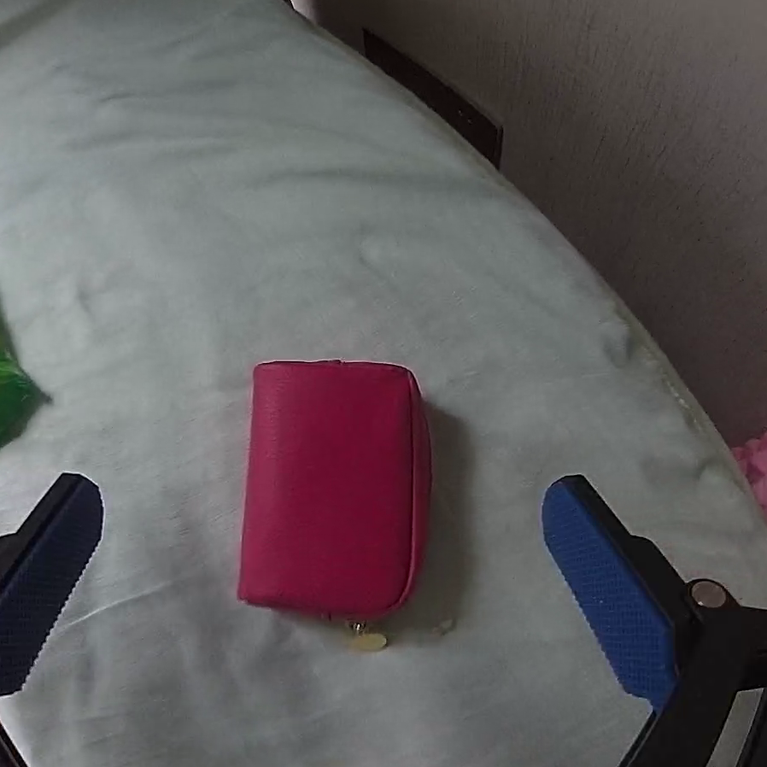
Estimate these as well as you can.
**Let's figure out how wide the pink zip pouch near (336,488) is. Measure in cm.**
6.2

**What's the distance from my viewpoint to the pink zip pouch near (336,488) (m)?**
0.164

